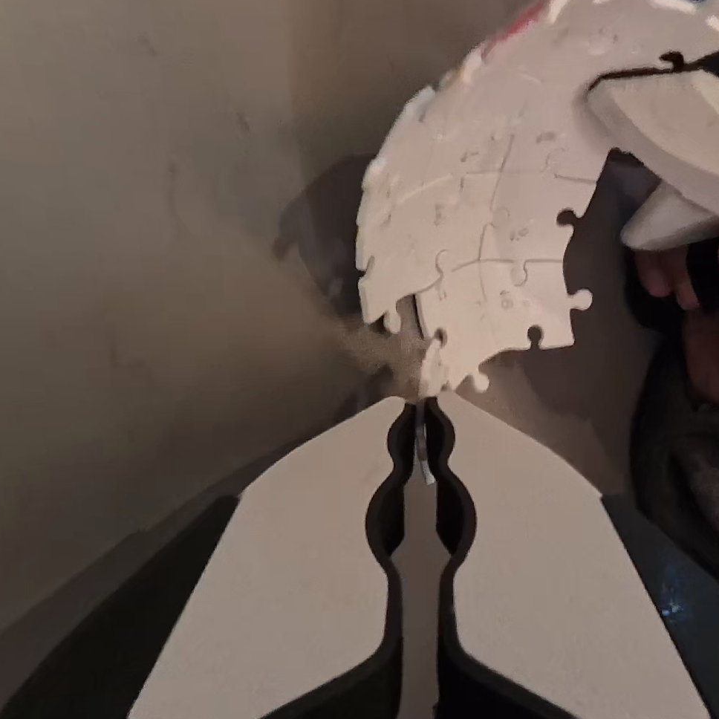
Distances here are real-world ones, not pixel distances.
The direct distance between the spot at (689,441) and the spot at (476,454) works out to 20.9 cm.
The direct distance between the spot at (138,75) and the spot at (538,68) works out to 8.1 cm.
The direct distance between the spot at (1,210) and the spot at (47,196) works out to 0.7 cm.
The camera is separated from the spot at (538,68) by 13.7 cm.
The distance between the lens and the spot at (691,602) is 6.8 cm.
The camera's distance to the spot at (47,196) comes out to 10.7 cm.
